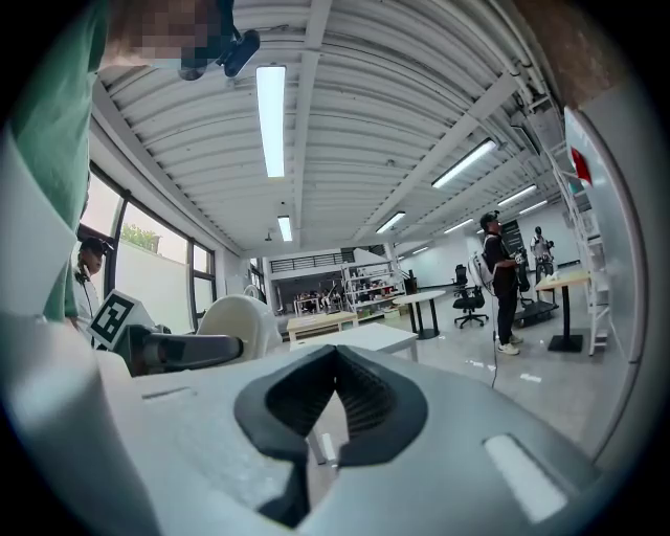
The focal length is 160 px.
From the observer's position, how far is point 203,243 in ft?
9.323

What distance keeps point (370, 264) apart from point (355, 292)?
3.158 ft

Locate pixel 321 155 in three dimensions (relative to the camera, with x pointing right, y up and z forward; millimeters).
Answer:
(-211, 1489, 1821)

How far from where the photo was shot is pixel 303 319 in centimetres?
243.2

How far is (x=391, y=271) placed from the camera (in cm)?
474.3

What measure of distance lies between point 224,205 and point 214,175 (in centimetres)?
77.5

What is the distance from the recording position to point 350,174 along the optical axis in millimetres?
2288

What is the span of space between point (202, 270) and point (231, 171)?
242.6 centimetres

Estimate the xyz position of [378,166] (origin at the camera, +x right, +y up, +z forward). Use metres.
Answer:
(0.632, 1.578, 2.177)

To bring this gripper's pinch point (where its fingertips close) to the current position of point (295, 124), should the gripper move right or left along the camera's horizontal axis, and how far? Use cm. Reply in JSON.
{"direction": "left", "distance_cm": 41.2}

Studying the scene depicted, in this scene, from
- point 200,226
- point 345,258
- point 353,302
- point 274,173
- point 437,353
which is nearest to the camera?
point 274,173

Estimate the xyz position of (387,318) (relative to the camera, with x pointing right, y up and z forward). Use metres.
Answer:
(1.508, -1.536, 4.520)

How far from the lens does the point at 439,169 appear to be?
7.526 ft

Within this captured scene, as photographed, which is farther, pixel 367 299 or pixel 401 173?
pixel 367 299

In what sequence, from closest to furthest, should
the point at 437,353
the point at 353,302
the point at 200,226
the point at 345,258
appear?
the point at 437,353
the point at 200,226
the point at 353,302
the point at 345,258

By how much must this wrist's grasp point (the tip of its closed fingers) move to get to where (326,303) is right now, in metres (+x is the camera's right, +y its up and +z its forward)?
(-0.367, -1.060, 4.802)

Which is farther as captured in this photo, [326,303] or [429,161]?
[326,303]

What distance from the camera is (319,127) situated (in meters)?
1.397

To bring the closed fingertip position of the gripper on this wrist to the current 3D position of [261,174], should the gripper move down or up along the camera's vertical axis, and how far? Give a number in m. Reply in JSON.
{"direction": "up", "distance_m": 1.369}

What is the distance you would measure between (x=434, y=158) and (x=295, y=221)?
9.573 feet

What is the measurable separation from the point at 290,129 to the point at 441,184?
7.761ft

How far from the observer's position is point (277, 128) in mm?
1027

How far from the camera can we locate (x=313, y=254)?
17.913ft

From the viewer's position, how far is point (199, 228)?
2348mm

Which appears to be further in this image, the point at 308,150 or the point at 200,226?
the point at 200,226

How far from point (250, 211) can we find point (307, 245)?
6.933 feet

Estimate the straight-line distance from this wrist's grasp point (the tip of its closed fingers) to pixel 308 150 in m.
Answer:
2.237
